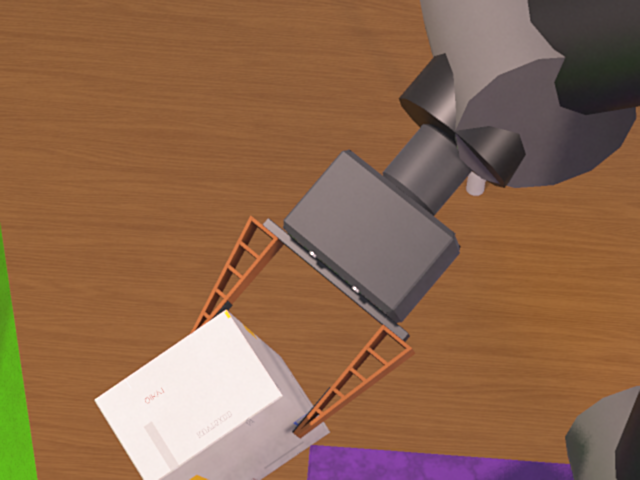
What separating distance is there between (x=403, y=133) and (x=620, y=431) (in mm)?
1751

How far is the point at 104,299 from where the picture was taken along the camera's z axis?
2703 mm

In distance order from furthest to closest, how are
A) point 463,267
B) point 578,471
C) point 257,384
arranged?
1. point 463,267
2. point 578,471
3. point 257,384

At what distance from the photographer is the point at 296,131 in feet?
9.68

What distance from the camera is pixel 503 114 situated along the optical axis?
1055mm

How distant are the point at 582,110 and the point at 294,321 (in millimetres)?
1653

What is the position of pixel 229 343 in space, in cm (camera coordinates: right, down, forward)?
(-5.1, 5.8, 101.0)

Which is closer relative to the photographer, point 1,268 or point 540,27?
point 540,27

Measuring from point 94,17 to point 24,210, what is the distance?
1.501 feet

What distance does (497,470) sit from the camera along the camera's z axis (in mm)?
1407

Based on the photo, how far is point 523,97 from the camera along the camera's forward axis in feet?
3.44

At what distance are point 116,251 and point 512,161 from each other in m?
1.74

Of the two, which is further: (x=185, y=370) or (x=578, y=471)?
(x=578, y=471)

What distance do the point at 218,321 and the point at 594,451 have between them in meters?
0.35

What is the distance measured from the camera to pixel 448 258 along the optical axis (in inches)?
42.84

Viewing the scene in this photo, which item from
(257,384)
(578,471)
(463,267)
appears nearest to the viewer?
(257,384)

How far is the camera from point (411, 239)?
1.07 metres

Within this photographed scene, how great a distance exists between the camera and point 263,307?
2703mm

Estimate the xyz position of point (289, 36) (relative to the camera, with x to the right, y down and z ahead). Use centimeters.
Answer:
(-5.2, -34.9, 310.2)

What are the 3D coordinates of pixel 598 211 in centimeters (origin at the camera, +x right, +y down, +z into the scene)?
(44.0, -4.5, 285.7)

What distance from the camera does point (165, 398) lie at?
1009 millimetres

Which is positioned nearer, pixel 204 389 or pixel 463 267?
pixel 204 389

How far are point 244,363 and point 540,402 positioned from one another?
1.65 metres
